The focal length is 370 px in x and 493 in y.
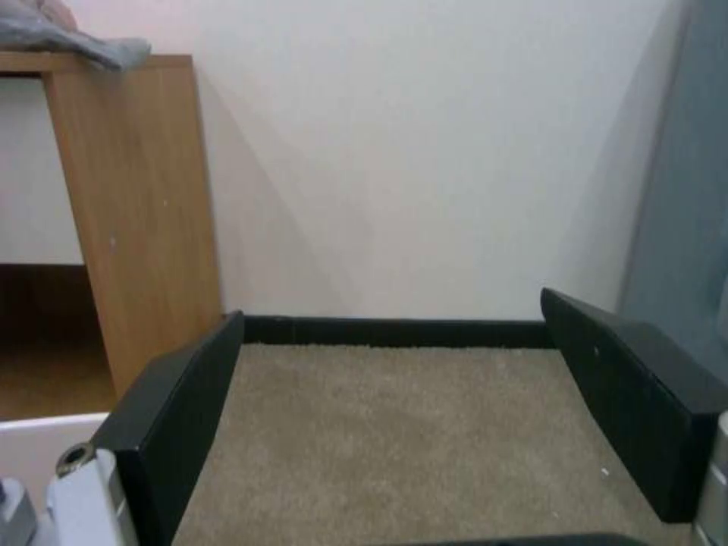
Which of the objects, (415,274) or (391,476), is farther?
(415,274)

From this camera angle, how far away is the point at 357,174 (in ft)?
2.355

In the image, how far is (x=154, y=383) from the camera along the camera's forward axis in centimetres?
8.9

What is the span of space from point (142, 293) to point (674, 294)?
844 mm

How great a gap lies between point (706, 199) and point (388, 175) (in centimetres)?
51.6

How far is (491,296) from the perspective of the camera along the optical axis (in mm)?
801

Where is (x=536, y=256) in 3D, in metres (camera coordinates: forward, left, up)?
(0.773, -0.363, 0.027)

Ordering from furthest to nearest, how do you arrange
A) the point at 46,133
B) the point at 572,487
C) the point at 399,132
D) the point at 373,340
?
1. the point at 373,340
2. the point at 399,132
3. the point at 572,487
4. the point at 46,133

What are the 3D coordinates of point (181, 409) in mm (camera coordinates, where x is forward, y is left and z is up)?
(89, 45, -25)

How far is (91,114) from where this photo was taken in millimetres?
400

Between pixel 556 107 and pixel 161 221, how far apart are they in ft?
2.295

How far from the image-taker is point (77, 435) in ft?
0.796

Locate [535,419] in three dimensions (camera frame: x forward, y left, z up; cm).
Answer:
(67.4, -31.4, -20.2)

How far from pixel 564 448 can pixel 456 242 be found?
0.344 meters

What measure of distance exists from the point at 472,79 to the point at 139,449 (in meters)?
0.705

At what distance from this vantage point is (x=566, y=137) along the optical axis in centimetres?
69.9

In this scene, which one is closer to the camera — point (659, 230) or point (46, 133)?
point (46, 133)

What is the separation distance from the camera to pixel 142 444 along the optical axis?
0.074 metres

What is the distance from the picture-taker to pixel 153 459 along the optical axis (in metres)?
0.077

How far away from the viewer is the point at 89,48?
0.374 meters

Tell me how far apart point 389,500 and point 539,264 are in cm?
48.7

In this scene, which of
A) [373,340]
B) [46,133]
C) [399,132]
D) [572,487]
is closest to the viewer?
[46,133]

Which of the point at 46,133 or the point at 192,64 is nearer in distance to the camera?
the point at 46,133
